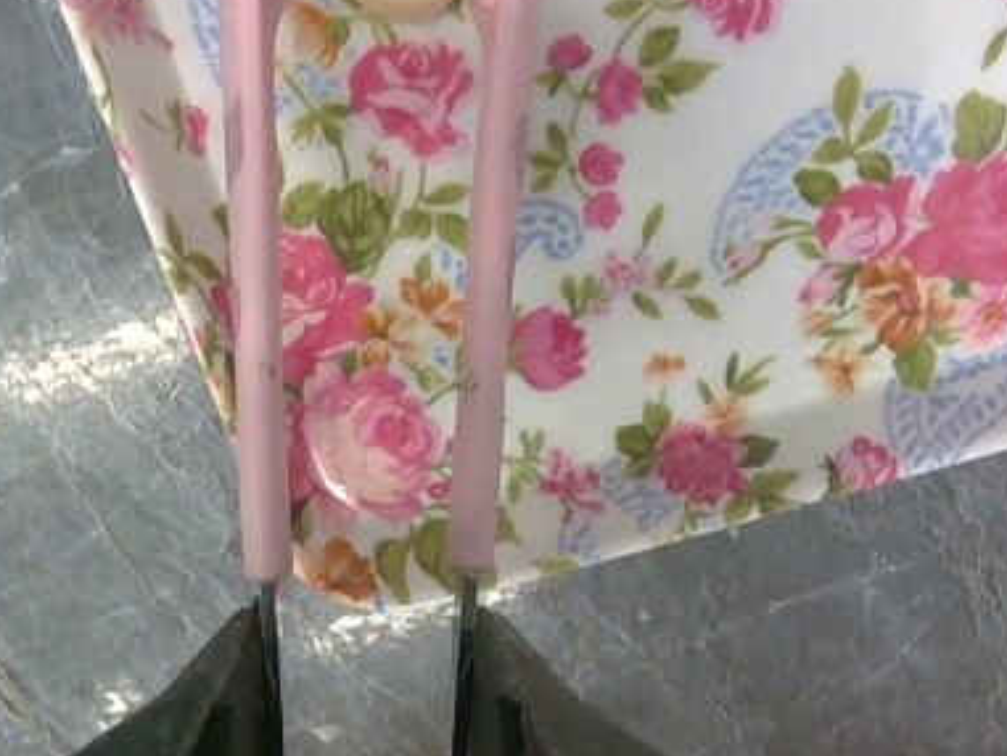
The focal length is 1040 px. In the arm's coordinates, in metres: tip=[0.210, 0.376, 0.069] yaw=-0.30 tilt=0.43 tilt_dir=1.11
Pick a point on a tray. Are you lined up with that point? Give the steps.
Tray: at (878, 210)
Where the gripper would land: (350, 487)
Gap right in the image ≈ 0.092 m
Gap up in the image ≈ 0.051 m
Image right, in the arm's axes = (cos(yaw), sin(yaw)) = (cos(-0.30), sin(-0.30)) = (0.955, -0.296)
Image up, in the arm's axes = (-sin(yaw), cos(yaw)) = (0.296, 0.955)
Move = gap right · image right + gap up · image up = 0.092 · (0.955, -0.296) + 0.051 · (0.296, 0.955) = (0.103, 0.021) m
Target = tip + move = (0.210, 0.376) + (0.103, 0.021) = (0.313, 0.397) m
Distance to move = √(0.103² + 0.021²) = 0.105 m
Lined up (within 0.02 m)? 0.105 ≥ 0.02, so no
